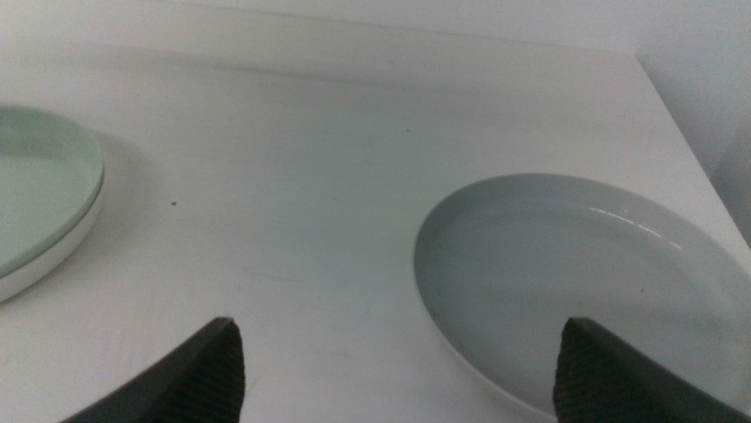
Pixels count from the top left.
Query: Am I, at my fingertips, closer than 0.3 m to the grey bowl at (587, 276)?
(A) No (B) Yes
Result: B
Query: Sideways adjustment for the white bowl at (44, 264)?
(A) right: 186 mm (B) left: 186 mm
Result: B
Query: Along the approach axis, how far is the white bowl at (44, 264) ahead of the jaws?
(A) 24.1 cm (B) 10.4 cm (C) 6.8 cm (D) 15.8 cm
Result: D
